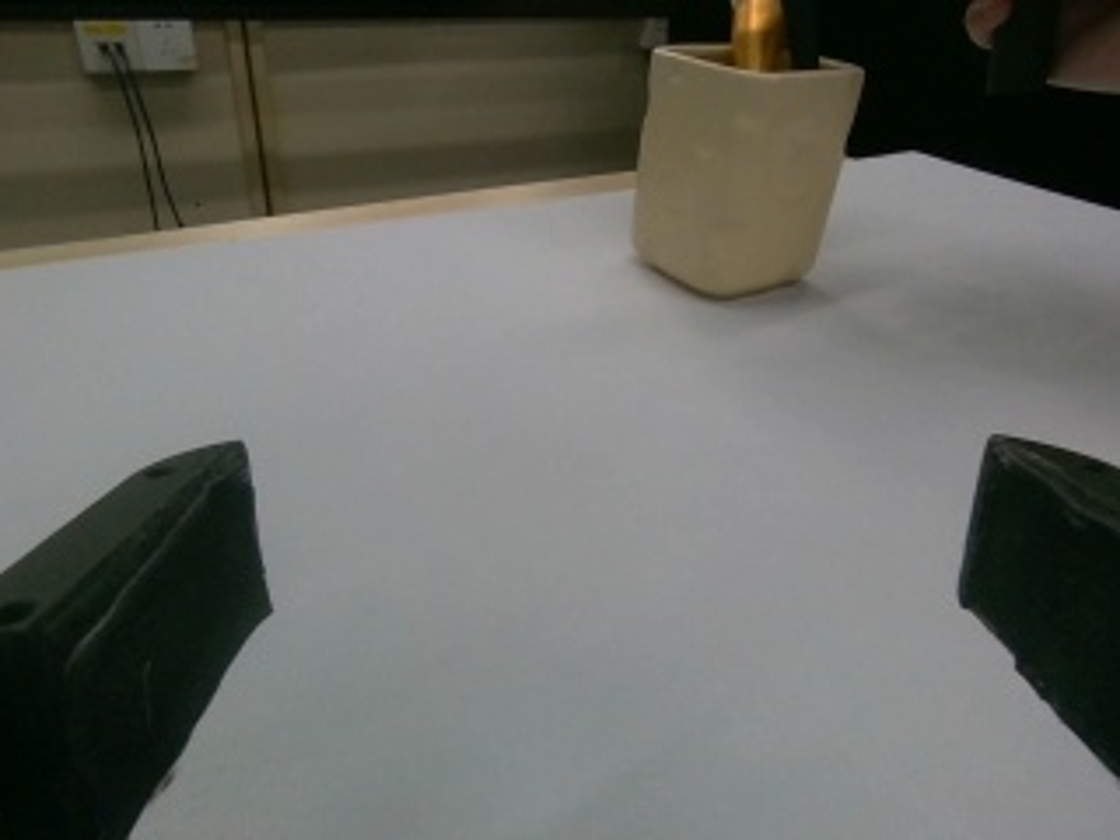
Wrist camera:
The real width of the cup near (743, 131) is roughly 10 centimeters.
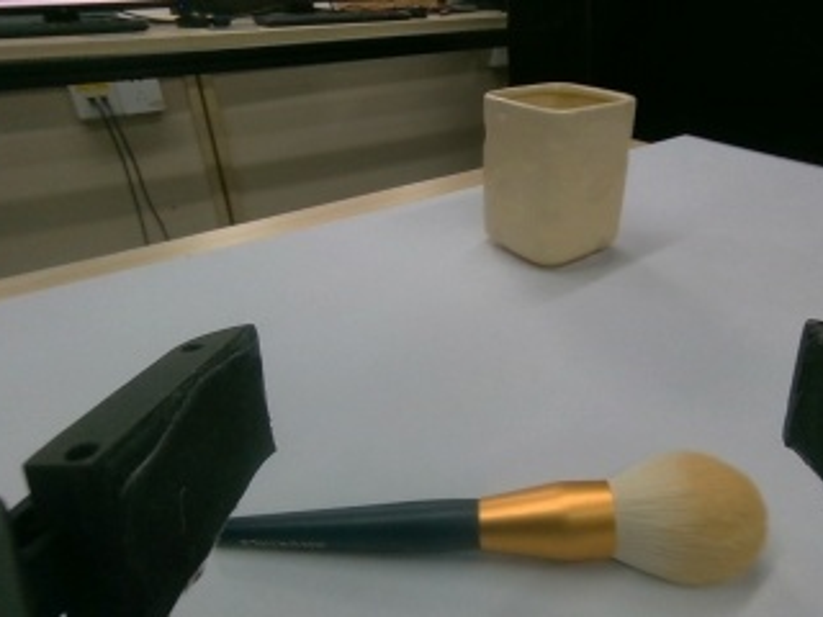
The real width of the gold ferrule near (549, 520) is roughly 2 centimeters.
